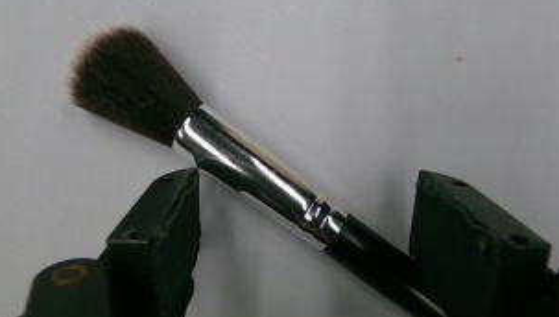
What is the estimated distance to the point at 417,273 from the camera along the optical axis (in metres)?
0.092

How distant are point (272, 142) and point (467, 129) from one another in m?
0.059

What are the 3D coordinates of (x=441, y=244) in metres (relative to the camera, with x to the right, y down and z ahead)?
(0.032, 0.017, 0.080)

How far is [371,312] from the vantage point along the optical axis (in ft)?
0.367

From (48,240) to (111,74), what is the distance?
0.048 metres

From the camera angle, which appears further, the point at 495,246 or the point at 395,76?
the point at 395,76

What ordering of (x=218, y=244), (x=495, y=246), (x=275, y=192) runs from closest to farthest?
(x=495, y=246) < (x=275, y=192) < (x=218, y=244)

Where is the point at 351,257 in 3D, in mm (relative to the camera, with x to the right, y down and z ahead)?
(16, 22, 91)

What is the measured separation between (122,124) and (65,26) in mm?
39

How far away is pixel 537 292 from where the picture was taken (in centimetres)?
6.5

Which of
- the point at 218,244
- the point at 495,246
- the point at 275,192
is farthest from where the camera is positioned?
the point at 218,244

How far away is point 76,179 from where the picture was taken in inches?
4.18

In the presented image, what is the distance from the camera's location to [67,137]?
0.107 meters

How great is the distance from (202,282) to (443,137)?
8.1 centimetres

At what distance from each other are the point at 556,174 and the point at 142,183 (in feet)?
0.400

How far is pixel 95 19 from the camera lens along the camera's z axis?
111mm

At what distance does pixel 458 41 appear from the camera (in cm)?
12.4

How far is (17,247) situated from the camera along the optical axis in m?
0.102

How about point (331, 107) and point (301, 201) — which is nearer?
point (301, 201)

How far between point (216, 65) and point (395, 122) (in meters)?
0.054

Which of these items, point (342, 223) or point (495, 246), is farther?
point (342, 223)

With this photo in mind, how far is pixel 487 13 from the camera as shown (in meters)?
0.126

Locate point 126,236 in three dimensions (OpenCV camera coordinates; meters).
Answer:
(-0.025, 0.013, 0.064)
